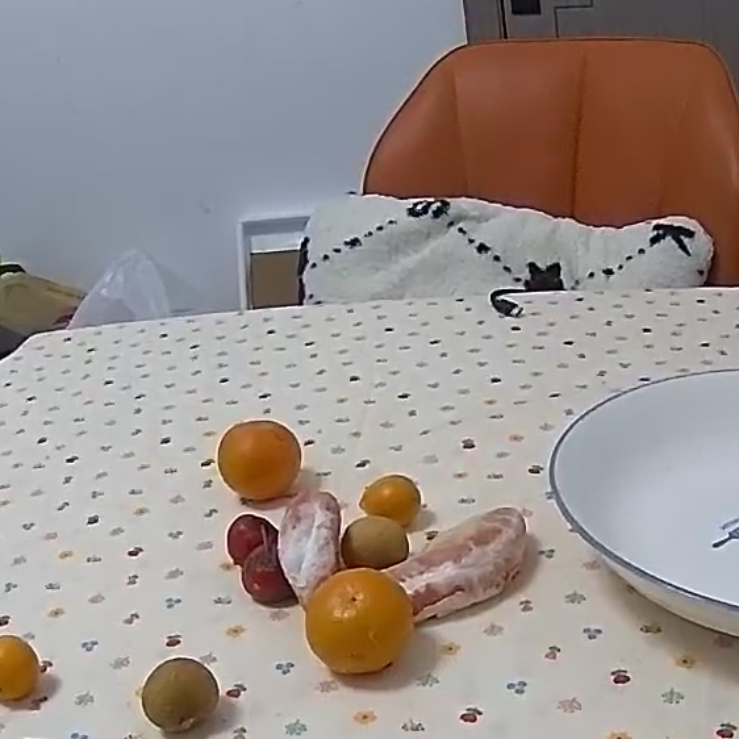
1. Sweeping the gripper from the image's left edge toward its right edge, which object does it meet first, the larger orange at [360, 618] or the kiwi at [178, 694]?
the kiwi
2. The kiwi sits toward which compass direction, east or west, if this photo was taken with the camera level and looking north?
west
